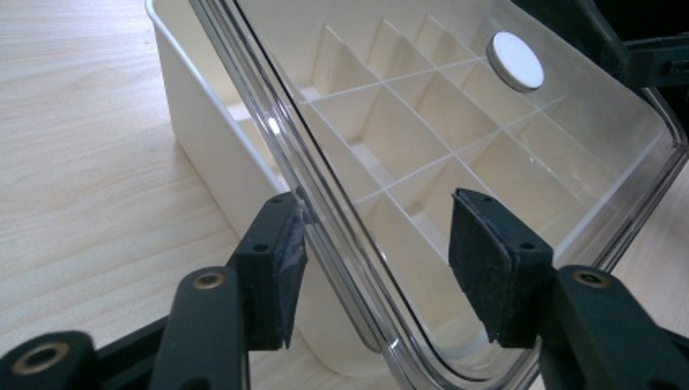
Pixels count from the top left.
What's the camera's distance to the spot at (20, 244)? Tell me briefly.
I'd say 15.3 centimeters.
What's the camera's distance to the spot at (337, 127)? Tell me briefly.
I'd say 22.6 centimeters.
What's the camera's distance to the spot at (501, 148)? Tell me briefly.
I'd say 23.4 centimeters.
